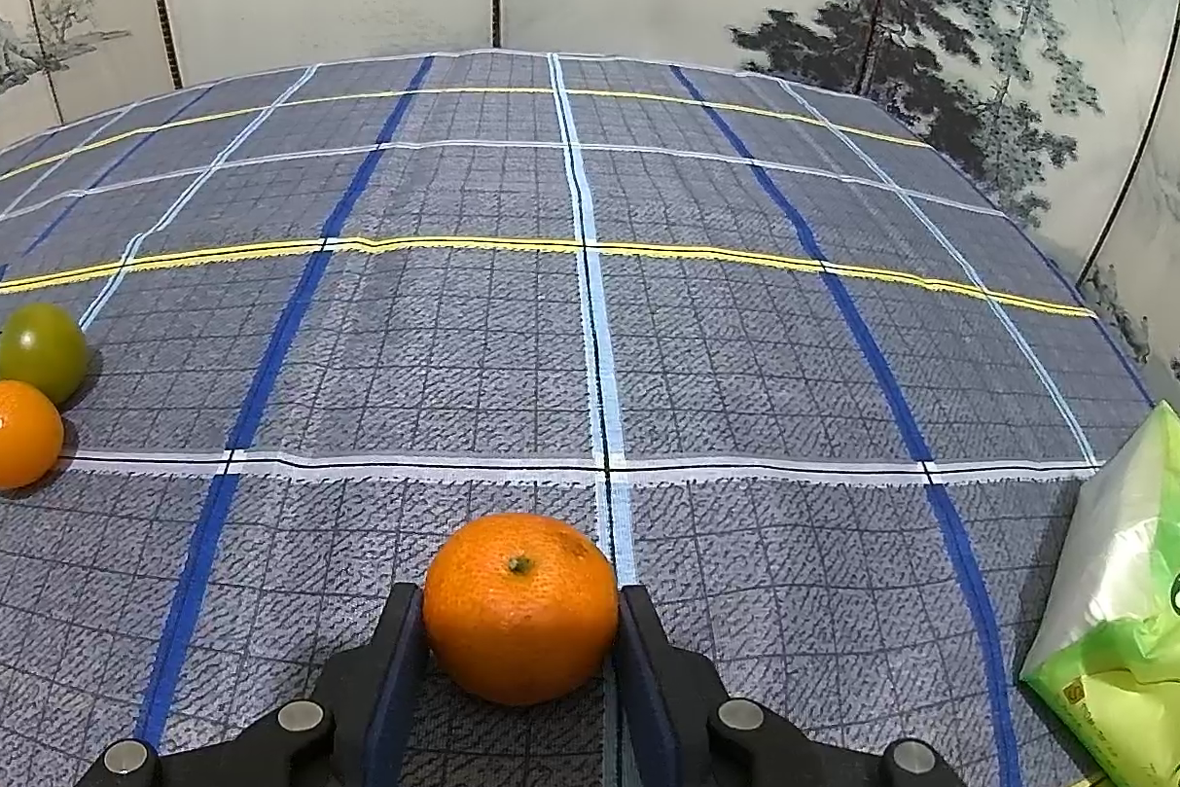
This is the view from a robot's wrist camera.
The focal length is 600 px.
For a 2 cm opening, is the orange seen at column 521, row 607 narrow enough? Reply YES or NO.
NO.
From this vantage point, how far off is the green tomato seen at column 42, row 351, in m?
Around 0.150 m.
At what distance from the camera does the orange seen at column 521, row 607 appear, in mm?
100 mm, roughly.
